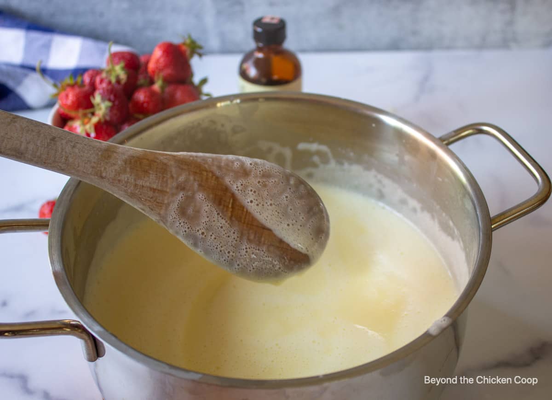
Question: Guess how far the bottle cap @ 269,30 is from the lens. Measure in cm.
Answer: It's about 64.1 centimeters away.

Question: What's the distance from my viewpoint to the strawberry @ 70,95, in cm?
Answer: 62.8 centimeters from the camera.

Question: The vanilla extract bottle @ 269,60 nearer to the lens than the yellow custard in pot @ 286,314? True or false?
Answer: False.

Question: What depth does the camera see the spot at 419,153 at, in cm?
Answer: 56.8 centimeters, roughly.

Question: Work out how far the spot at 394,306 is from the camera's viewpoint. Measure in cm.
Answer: Somewhere near 56.4 centimeters.

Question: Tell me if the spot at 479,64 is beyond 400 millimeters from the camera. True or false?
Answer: True.

